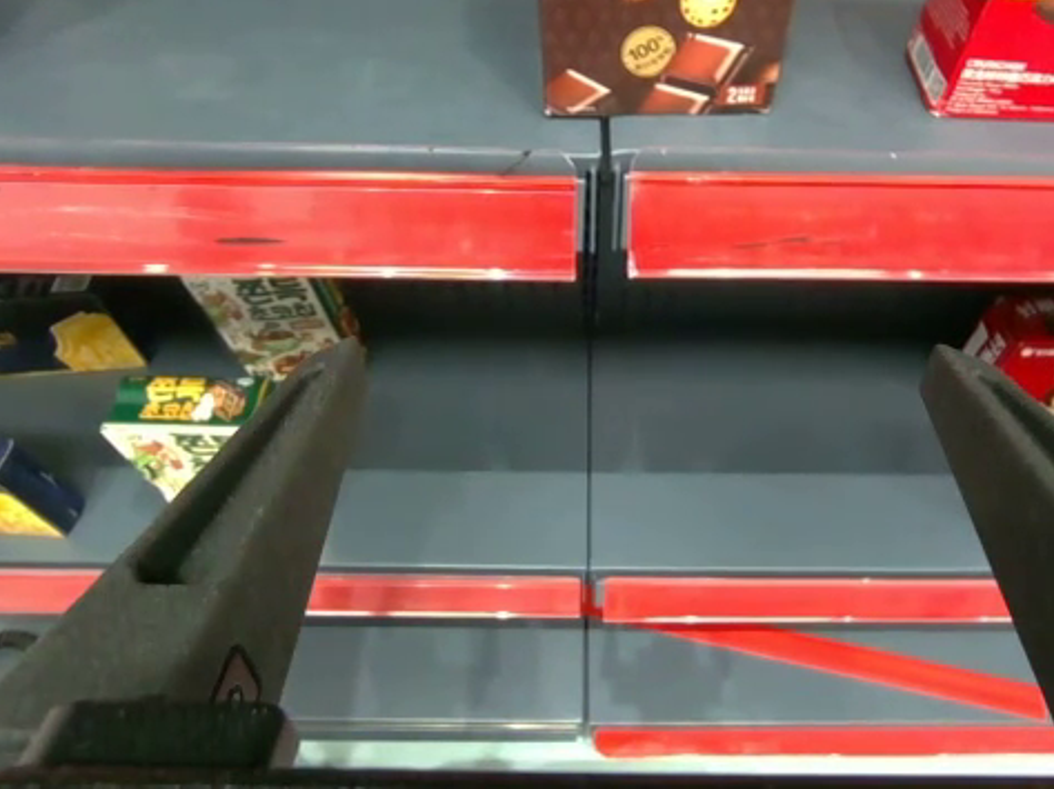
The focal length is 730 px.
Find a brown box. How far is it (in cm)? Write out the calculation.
Pixel: (652, 52)
Opposite edges: (543, 52), (781, 52)
Apparent size = 781 - 543 = 238 px
Physical size ≈ 9.1 cm
Distance = focal length · physical size / apparent size = 730 · 9.1 / 238 = 27.9 cm
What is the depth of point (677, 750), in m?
0.932
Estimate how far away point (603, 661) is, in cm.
93.7
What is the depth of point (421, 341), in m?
0.752
